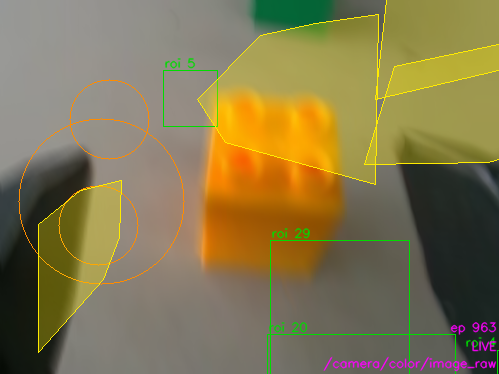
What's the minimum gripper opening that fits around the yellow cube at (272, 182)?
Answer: 3 cm.
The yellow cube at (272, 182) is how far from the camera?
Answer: 11 cm.
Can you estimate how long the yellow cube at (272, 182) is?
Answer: 5 cm.
